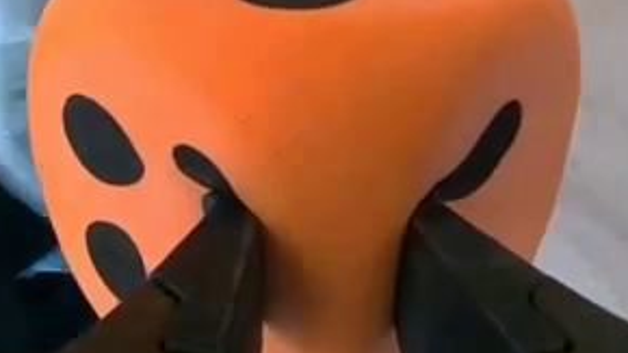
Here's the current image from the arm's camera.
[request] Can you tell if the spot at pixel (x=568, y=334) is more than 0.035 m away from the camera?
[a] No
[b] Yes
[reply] b
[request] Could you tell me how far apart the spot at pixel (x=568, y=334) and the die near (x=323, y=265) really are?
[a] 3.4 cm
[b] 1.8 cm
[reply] a
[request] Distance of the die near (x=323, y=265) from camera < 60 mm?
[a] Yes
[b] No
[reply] b
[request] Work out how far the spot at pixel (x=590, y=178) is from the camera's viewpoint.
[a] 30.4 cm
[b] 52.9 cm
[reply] a
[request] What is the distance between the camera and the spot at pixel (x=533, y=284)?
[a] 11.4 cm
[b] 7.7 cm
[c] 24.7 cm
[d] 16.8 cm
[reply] b
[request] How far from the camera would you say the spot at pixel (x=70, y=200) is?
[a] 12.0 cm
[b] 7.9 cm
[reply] a
